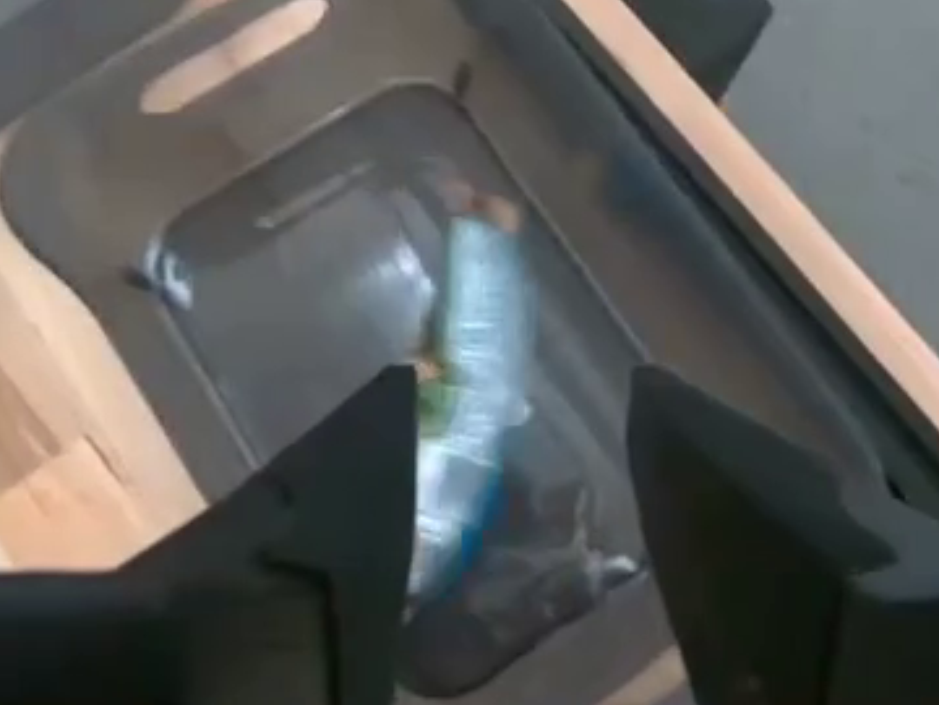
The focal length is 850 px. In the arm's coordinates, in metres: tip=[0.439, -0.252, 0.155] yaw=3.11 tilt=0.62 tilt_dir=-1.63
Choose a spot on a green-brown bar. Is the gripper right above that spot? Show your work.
Green-brown bar: at (439, 400)
Spot straight below the gripper: (473, 441)
Gap right in the picture ≈ -0.009 m
Gap up in the picture ≈ 0.011 m
Picture right, in the arm's axes = (cos(yaw), sin(yaw)) = (cos(3.11), sin(3.11)) = (-1.000, 0.032)
Picture up, in the arm's axes = (-sin(yaw), cos(yaw)) = (-0.032, -1.000)
Move = gap right · picture right + gap up · picture up = -0.009 · (-1.000, 0.032) + 0.011 · (-0.032, -1.000) = (0.009, -0.011) m
Target = tip + move = (0.439, -0.252) + (0.009, -0.011) = (0.448, -0.263) m
Distance to move = √(0.009² + (-0.011)²) = 0.014 m
Lined up (within 0.02 m)? 0.014 < 0.02, so yes
